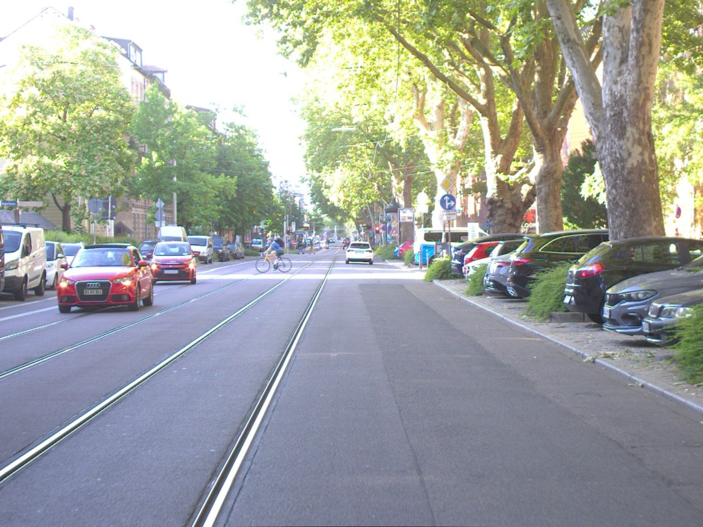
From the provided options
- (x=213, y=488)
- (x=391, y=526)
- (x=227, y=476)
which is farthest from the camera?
(x=227, y=476)

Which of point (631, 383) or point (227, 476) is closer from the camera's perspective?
point (227, 476)

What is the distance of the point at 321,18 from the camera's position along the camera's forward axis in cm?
4758

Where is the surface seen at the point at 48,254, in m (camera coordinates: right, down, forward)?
(-8.58, -0.27, 42.58)

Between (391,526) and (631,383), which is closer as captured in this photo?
(391,526)

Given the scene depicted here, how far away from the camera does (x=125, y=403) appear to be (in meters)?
14.1

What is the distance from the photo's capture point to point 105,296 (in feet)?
105

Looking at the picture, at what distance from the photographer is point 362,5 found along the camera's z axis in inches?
1862

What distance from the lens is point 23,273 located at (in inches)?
1601

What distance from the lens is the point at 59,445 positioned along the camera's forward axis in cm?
1115

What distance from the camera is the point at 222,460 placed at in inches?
407

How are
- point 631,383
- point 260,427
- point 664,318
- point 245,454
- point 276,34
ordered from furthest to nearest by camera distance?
1. point 276,34
2. point 664,318
3. point 631,383
4. point 260,427
5. point 245,454

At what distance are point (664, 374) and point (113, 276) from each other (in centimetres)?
1750

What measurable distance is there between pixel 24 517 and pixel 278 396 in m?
6.76

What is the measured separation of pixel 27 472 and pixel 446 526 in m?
3.40

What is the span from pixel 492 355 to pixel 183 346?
14.1 ft

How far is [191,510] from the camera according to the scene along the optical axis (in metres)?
8.47

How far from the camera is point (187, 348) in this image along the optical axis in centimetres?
2087

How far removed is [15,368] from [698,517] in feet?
35.8

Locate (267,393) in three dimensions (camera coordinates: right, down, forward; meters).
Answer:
(-0.82, 1.27, 14.84)

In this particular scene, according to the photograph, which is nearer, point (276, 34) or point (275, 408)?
point (275, 408)

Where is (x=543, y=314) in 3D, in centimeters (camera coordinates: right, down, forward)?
(375, 100, 2950)

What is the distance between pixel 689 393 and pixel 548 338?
9030mm
